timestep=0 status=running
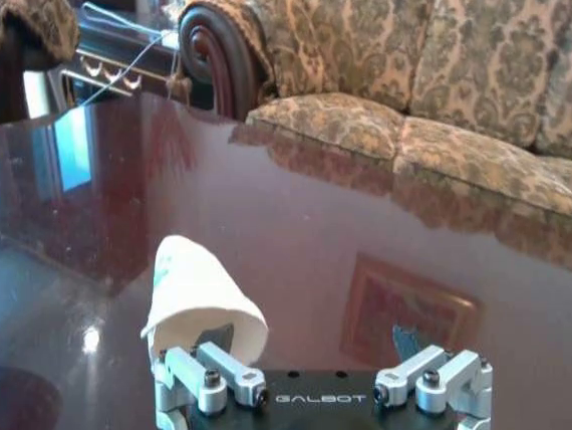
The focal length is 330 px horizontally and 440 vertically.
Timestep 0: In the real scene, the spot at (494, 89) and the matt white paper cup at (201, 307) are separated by 62.2 inches, point to point.
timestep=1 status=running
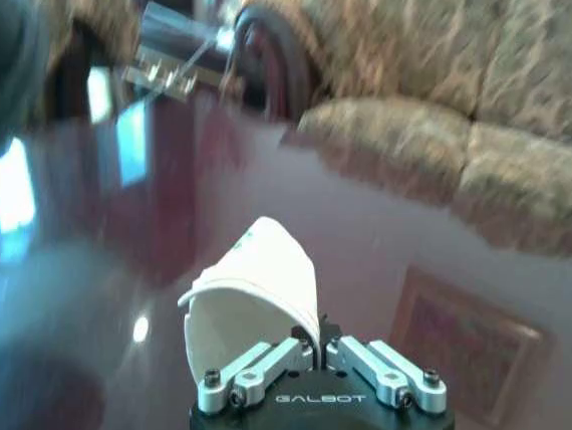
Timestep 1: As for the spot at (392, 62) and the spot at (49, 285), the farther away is the spot at (392, 62).
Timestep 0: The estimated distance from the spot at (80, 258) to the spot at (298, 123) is 34.5 inches.
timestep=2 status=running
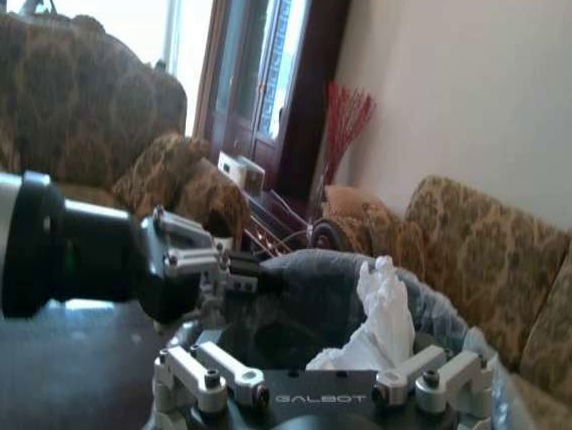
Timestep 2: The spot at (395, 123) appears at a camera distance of 94.2 inches.
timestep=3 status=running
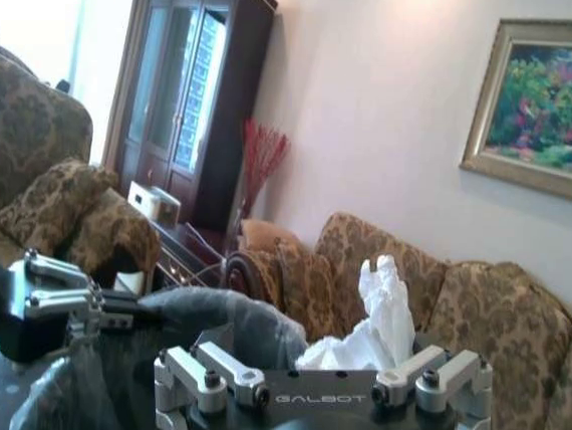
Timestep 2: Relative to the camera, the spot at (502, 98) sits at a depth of 72.9 inches.
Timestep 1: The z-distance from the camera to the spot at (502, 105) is 51.5 inches.
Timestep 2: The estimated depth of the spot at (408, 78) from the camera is 91.9 inches.
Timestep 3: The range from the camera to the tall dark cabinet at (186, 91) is 116.6 inches.
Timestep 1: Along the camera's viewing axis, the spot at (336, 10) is 46.8 inches out.
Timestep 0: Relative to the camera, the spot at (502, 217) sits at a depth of 23.4 inches.
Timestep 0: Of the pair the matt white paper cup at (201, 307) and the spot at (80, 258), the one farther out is the spot at (80, 258).
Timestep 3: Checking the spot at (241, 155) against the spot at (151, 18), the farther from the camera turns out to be the spot at (151, 18).
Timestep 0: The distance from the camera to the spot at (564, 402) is 11.2 inches.
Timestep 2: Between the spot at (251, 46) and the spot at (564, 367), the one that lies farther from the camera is the spot at (251, 46).
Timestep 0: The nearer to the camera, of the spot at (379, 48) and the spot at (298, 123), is the spot at (298, 123).
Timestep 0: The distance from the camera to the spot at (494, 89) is 54.5 inches.
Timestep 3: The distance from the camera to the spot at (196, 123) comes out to 114.5 inches.
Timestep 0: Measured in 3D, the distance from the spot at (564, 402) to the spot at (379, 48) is 56.1 inches.
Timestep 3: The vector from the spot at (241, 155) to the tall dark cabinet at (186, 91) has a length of 25.2 inches.
